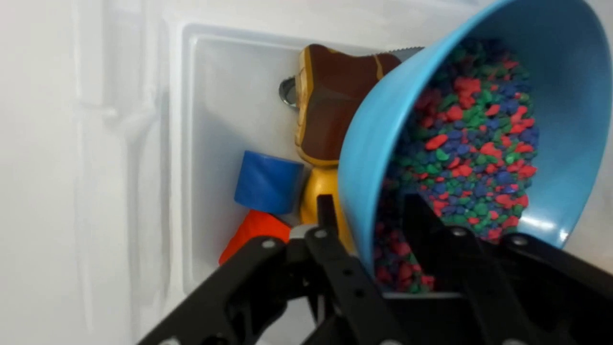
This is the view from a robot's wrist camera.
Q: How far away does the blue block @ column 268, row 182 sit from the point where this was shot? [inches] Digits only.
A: 7.6
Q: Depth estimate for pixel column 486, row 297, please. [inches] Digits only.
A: 3.4
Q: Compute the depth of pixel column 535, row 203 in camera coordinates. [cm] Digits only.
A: 22.0
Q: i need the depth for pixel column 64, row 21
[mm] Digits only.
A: 157
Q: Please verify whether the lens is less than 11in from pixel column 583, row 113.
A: yes
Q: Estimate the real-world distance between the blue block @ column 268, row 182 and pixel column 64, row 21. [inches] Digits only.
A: 4.7
